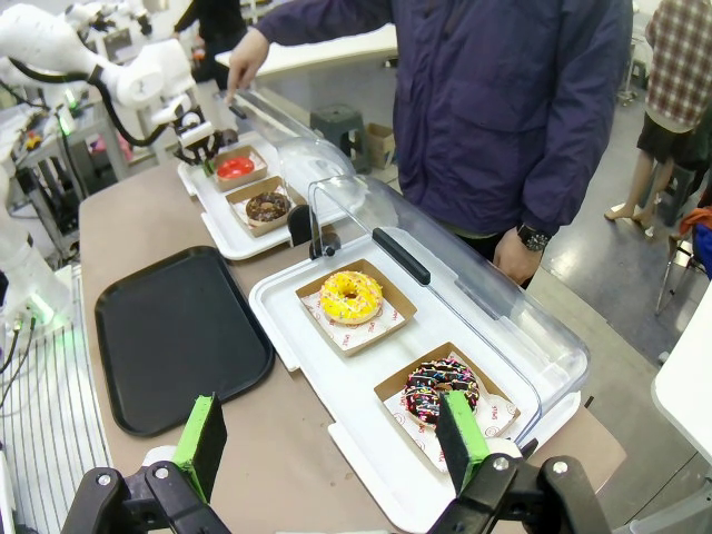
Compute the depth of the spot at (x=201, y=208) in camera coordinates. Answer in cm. 84.8 centimetres
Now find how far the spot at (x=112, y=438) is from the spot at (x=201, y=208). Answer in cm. 53.9 centimetres
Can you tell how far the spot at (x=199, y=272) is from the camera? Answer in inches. 27.6 inches
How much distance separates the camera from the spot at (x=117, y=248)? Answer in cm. 77.0 centimetres
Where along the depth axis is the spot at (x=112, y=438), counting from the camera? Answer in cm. 46.5 centimetres
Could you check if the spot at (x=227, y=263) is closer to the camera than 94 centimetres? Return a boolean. true
